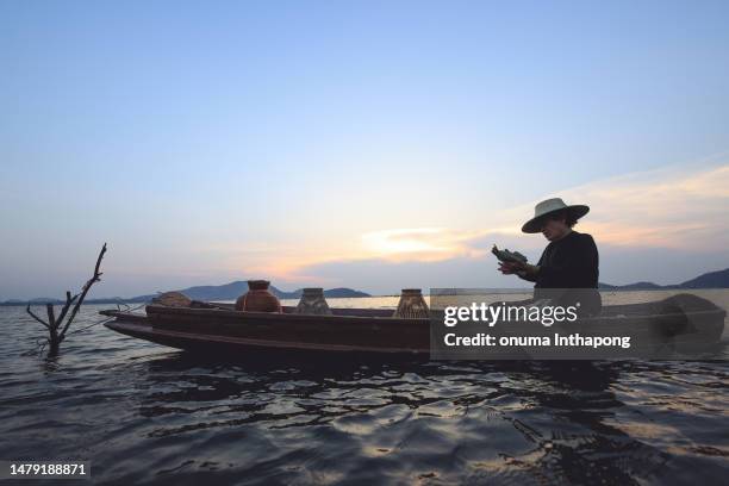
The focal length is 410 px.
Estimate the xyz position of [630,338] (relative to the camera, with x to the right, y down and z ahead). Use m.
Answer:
(5.04, 1.81, 7.69)

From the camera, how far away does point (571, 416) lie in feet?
14.6

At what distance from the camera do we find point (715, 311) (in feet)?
27.0

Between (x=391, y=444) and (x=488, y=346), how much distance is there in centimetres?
444

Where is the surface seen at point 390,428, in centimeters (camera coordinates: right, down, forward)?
(28, 201, 441)

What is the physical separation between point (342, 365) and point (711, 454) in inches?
235

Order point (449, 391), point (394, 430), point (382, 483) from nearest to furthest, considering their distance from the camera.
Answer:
1. point (382, 483)
2. point (394, 430)
3. point (449, 391)

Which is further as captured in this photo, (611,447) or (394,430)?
(394,430)

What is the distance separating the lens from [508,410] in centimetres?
485

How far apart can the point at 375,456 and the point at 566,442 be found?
175 cm

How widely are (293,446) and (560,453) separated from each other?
242 centimetres

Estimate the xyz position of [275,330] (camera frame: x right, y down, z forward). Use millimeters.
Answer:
(-1828, 1803, 8375)

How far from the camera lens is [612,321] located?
292 inches

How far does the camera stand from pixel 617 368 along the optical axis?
24.3 ft

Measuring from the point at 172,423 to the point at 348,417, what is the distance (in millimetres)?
2060

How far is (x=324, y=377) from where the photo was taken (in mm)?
7188

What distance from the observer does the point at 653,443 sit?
370cm

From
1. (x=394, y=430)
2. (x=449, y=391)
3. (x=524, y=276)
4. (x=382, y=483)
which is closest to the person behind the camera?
(x=382, y=483)

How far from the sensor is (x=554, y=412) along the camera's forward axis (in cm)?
461

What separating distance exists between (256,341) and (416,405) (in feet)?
14.3

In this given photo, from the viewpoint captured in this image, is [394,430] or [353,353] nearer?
[394,430]

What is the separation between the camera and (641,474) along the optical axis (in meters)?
3.09
